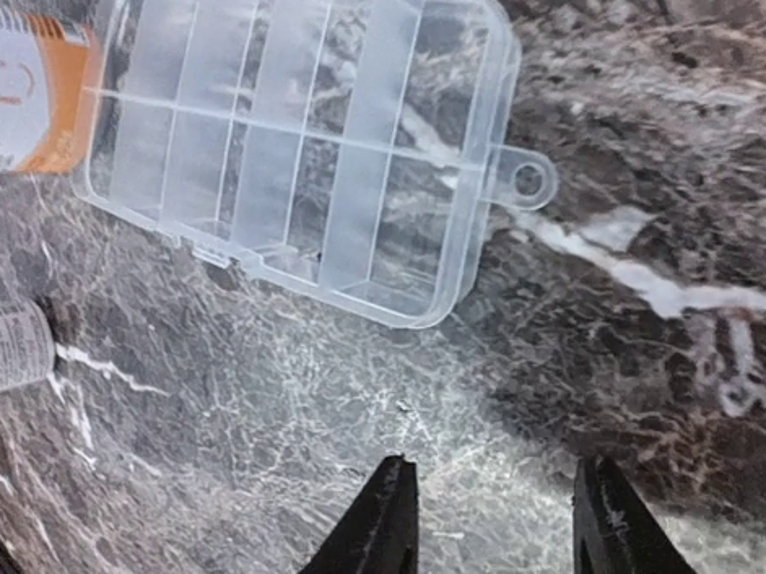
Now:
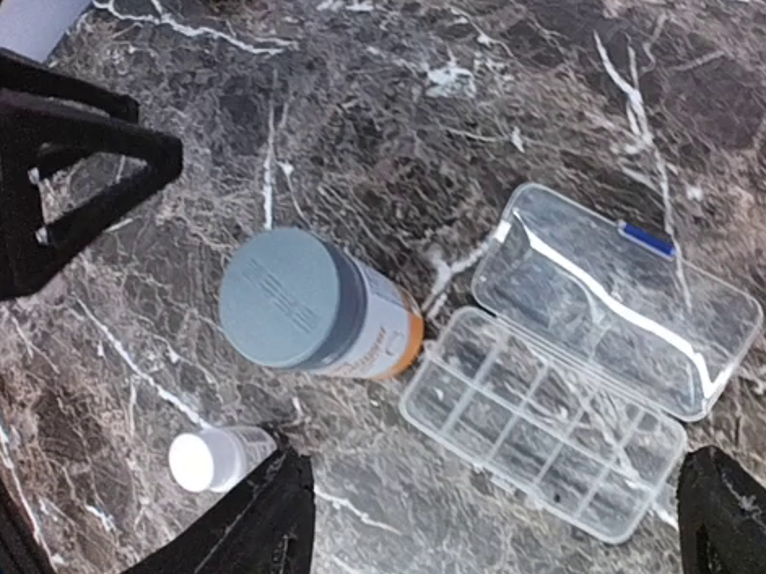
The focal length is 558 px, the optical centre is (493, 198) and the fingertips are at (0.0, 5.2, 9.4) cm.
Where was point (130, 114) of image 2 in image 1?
out of view
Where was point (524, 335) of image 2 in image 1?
out of view
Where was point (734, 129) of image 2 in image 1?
out of view
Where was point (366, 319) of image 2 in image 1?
out of view
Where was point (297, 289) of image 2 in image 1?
out of view
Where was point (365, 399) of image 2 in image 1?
[85, 202]
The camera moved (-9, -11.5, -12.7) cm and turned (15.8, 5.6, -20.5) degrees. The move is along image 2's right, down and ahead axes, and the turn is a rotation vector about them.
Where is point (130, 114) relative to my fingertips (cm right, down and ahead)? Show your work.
Same point in image 1: out of view, so can't triangulate
Depth by eye ≈ 21.6 cm
Right of the camera ≈ -16.6 cm
Down from the camera ≈ -3.8 cm
Offset = (right, down, depth) - fingertips = (-16.6, -3.8, 21.6) - (0.0, 5.2, 9.4) = (-16.6, -9.0, 12.2) cm
Would the fingertips close on that exact spot? no
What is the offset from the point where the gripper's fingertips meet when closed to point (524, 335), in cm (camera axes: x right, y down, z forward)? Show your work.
Same point in image 1: out of view, so can't triangulate
Depth by eye ≈ 26.2 cm
Right of the camera ≈ 1.5 cm
Down from the camera ≈ 6.6 cm
Offset = (right, down, depth) - fingertips = (1.5, 6.6, 26.2) - (0.0, 5.2, 9.4) = (1.5, 1.4, 16.8) cm
Would the fingertips close on that exact spot? no
